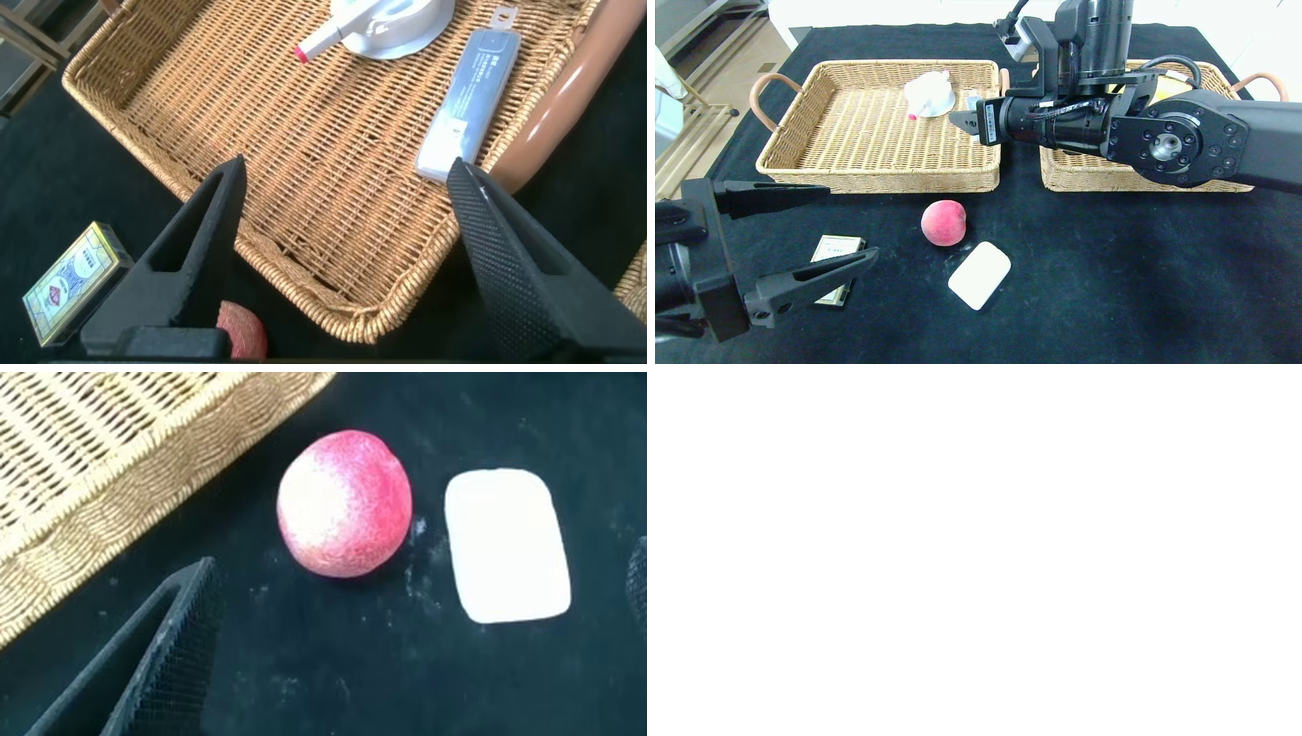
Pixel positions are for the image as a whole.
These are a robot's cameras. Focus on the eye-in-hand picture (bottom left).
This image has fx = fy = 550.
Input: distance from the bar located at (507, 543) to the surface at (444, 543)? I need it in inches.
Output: 1.4 inches
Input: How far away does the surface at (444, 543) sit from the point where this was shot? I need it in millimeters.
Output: 314 millimeters
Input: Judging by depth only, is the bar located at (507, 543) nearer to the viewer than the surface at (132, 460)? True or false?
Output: false
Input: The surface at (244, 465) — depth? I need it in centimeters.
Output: 32.9 centimeters
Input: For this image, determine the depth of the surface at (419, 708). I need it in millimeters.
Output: 285 millimeters
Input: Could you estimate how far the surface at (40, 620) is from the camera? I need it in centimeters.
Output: 29.8 centimeters
